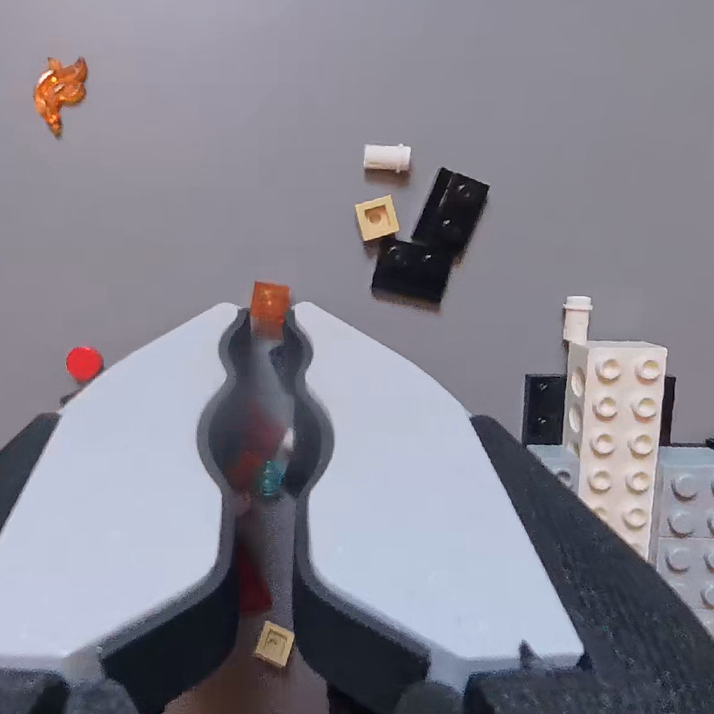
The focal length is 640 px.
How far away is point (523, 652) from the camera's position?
2.66 inches

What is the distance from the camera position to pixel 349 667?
7.2 centimetres

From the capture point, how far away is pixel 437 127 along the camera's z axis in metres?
0.146

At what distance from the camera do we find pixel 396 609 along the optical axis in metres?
0.070

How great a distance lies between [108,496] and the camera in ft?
0.255

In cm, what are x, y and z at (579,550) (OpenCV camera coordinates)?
(2.5, 2.2, 8.0)

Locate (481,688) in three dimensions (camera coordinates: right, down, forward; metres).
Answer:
(0.011, 0.032, 0.064)

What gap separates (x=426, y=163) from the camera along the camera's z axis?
14.7 cm

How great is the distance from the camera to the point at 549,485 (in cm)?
8.9

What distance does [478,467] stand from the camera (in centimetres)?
9.0

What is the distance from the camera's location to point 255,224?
0.145m

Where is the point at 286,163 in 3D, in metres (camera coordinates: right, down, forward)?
(-0.017, -0.044, 0.144)
